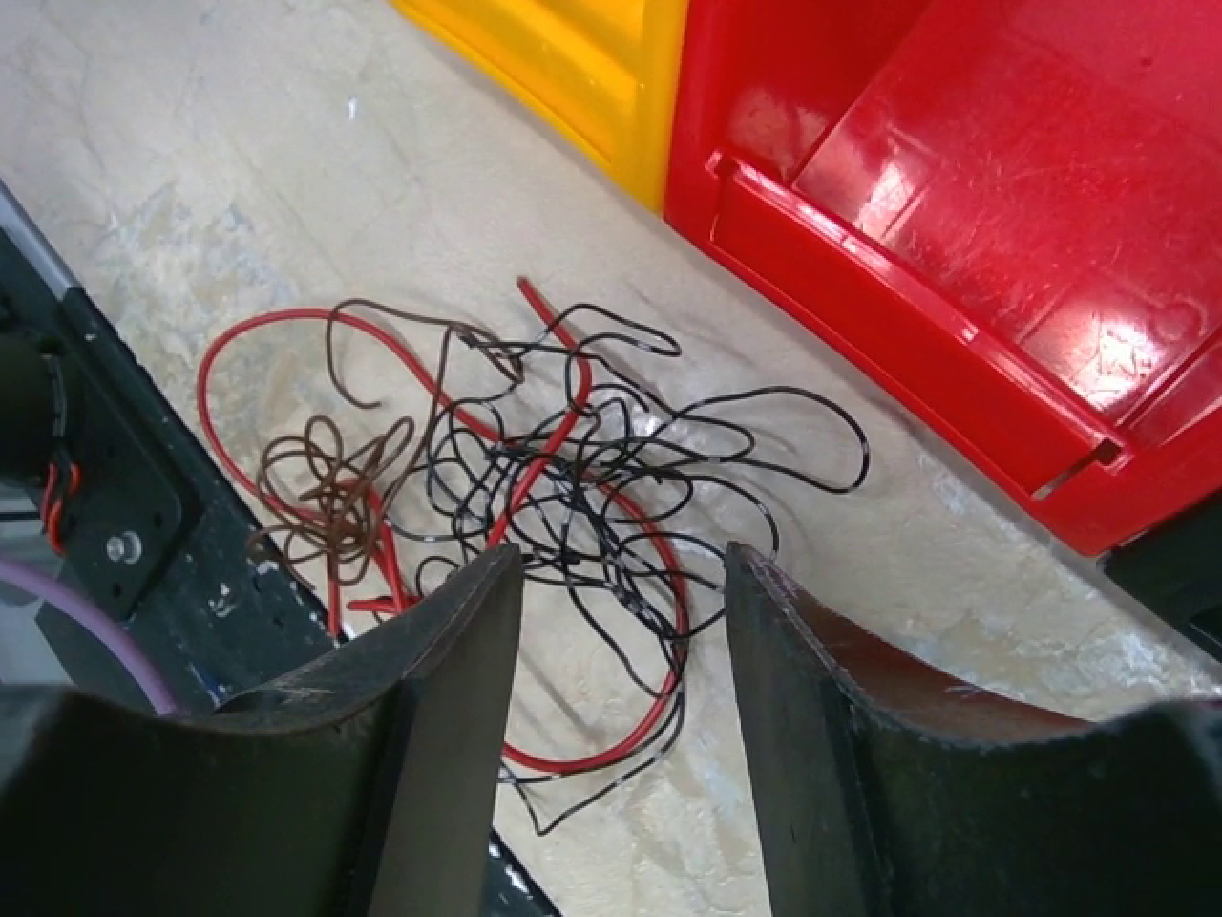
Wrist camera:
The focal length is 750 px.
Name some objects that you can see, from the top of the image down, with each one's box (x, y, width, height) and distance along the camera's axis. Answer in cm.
1. red plastic bin: [664, 0, 558, 554]; 17.6 cm
2. yellow plastic bin: [391, 0, 296, 212]; 17.2 cm
3. brown wire: [252, 298, 273, 288]; 26.5 cm
4. black wire: [390, 304, 481, 533]; 22.1 cm

